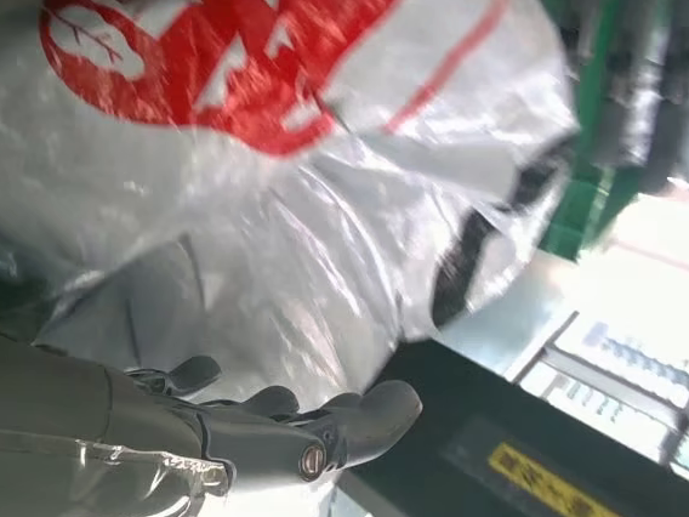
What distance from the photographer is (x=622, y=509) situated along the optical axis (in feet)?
1.039

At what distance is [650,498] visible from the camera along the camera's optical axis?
0.323 m

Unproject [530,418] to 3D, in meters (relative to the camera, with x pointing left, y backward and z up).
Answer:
(-0.122, -0.363, -0.106)

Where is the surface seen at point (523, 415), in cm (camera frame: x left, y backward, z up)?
(-11.8, -36.5, -10.5)

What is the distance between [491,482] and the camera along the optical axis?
0.327m

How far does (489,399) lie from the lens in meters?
0.374

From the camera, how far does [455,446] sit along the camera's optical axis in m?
0.347

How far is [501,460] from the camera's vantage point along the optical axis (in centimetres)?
33.9

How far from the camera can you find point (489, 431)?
356mm

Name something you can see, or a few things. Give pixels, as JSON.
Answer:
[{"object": "package", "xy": [250, 187]}]

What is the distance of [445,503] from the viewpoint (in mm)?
317
